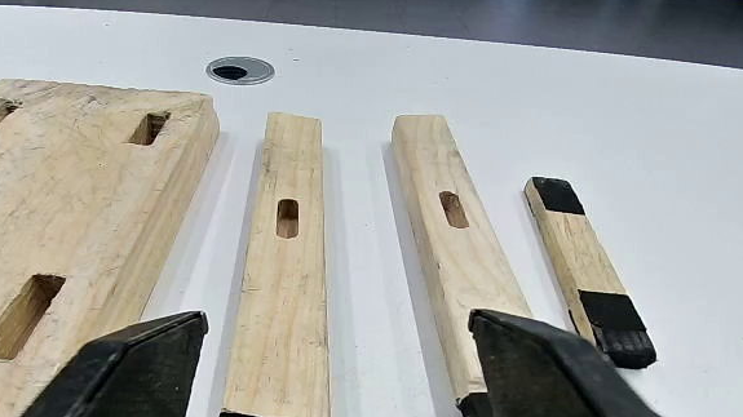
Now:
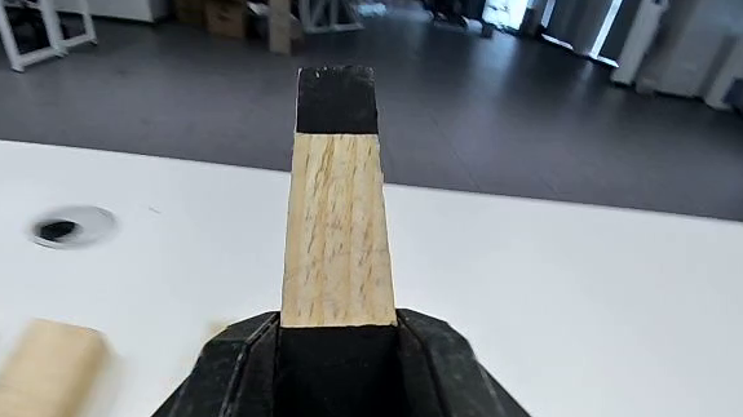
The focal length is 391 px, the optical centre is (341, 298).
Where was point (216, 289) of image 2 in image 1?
[374, 112]
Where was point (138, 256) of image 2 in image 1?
[300, 90]
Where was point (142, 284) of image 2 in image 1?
[315, 109]
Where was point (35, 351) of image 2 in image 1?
[286, 130]
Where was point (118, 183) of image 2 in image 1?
[252, 40]
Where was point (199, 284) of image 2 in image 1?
[358, 109]
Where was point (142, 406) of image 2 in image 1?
[360, 176]
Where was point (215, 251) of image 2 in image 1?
[358, 87]
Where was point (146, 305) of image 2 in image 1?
[326, 121]
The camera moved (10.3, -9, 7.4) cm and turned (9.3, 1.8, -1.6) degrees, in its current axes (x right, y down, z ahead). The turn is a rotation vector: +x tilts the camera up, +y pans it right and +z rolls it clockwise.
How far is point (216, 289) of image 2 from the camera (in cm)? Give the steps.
Match in image 1: (374, 112)
Lens distortion: small
Corrected for the turn = (374, 112) rotated by (-9.3, -1.8, 1.6) degrees = (364, 186)
Parallax in x = 364 - 216 = 148 px
Pixels from centre = 364 - 341 = 23 px
Depth = (focal length · move right - pixels from centre · move ahead) / parallax = (391 · 10.3 - 23 · 7.4) / 148 = (4027.3 - 170.2) / 148 = 3857.1 / 148 = 26.1 cm
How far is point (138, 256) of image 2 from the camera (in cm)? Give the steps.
Match in image 1: (300, 90)
Lens distortion: small
Corrected for the turn = (300, 90) rotated by (-9.3, -1.8, 1.6) degrees = (295, 164)
Parallax in x = 295 - 138 = 157 px
Pixels from centre = 295 - 341 = -46 px
Depth = (focal length · move right - pixels from centre · move ahead) / parallax = (391 · 10.3 - (-46) · 7.4) / 157 = (4027.3 - (-340.4)) / 157 = 4367.7 / 157 = 27.8 cm
